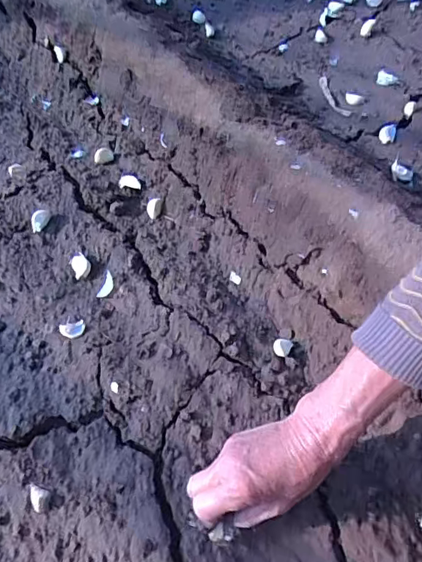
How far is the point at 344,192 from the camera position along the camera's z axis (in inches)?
25.01

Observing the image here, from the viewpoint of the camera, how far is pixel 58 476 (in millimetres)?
497

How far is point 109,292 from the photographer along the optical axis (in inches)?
25.28

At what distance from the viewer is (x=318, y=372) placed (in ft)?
1.893

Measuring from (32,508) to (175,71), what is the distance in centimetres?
66.5

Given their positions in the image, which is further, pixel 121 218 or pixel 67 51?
pixel 67 51

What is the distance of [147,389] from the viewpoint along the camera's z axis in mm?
540

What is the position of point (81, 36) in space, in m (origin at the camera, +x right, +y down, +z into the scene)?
(-0.251, -0.475, 0.914)

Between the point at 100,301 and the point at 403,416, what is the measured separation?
1.262 ft

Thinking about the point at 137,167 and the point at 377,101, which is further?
the point at 377,101

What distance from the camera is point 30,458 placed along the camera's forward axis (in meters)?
0.502

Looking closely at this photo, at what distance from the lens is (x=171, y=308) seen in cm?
60.8

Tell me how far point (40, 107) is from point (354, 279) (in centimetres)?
68.7

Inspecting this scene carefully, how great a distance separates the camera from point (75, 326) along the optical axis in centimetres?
59.6

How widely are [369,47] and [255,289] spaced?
2.063ft

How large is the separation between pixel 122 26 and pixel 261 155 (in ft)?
1.414

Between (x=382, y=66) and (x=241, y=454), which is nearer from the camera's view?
(x=241, y=454)

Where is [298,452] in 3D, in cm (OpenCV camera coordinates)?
(7.2, 14.2, 40.7)

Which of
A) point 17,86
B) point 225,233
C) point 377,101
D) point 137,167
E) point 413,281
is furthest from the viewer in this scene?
point 17,86

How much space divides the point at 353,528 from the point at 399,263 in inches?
11.30

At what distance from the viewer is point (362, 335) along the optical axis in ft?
1.337

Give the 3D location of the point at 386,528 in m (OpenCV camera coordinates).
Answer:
(0.165, 0.233, 0.471)

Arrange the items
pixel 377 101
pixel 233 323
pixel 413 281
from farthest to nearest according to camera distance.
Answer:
pixel 377 101 → pixel 233 323 → pixel 413 281
